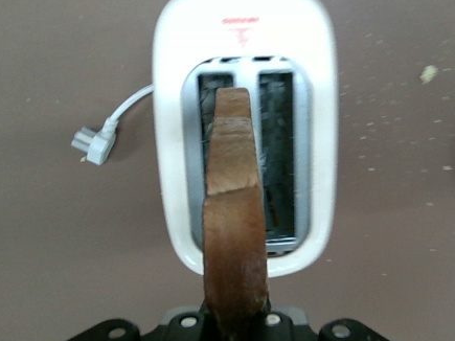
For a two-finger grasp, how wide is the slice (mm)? The slice has a width of 19 millimeters.
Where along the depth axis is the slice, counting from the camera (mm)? Relative to the camera, the slice sits at a depth of 125 millimeters.
